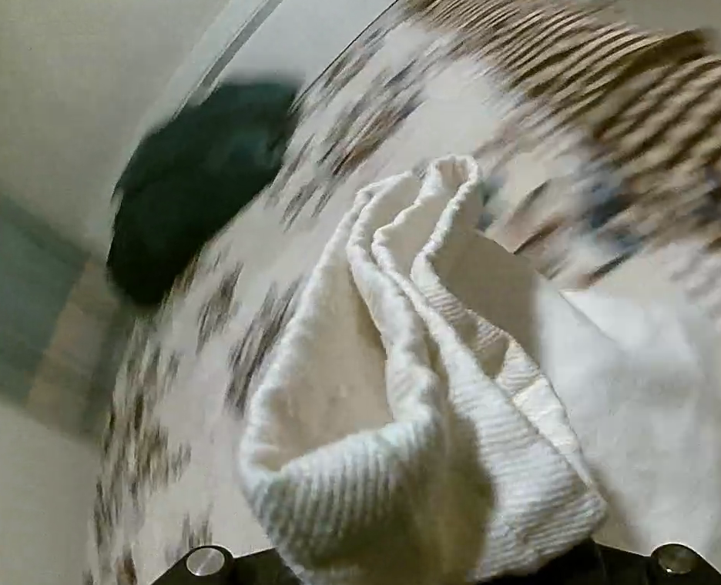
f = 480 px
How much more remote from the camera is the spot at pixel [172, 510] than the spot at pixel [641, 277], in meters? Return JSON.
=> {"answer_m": 0.596}
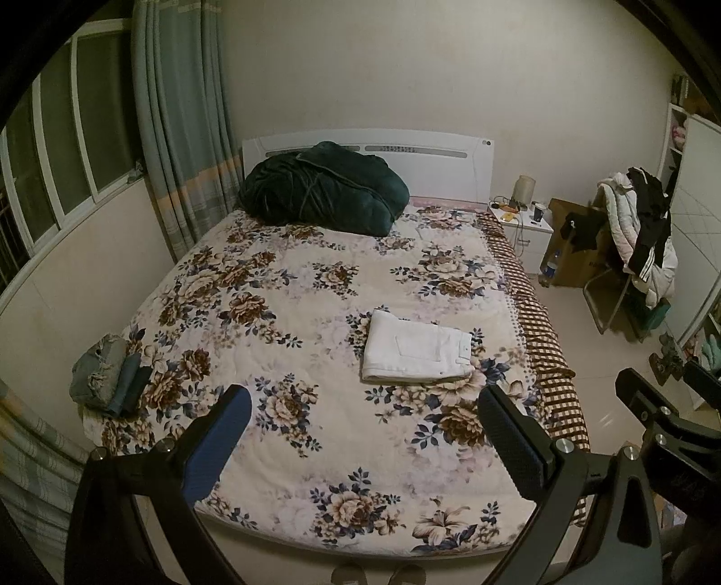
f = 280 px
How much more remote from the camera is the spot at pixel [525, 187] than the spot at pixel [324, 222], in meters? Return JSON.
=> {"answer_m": 0.259}
